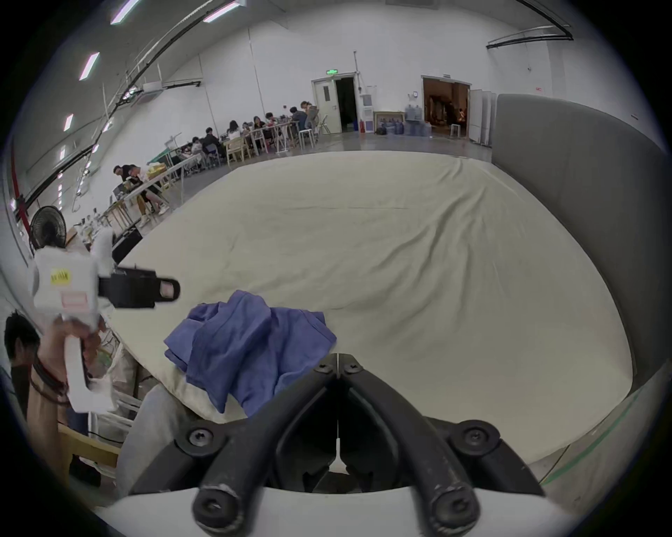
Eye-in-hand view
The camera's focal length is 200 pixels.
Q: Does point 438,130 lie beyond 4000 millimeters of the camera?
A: Yes
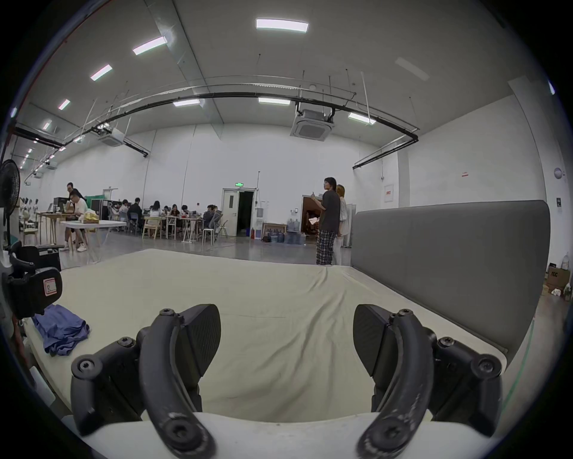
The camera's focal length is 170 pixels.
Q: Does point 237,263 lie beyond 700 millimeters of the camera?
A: Yes
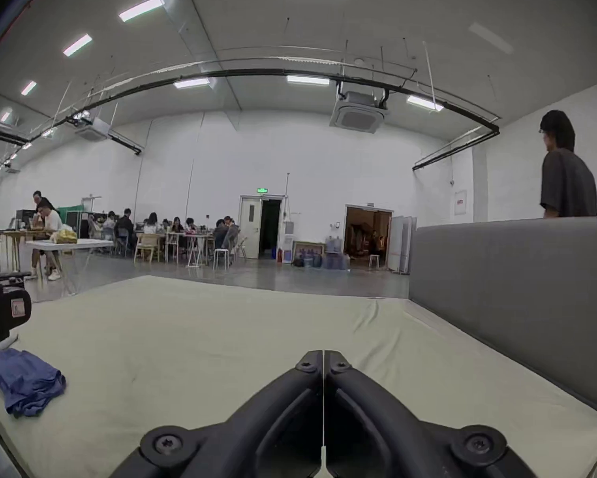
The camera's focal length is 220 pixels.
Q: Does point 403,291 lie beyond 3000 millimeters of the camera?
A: Yes
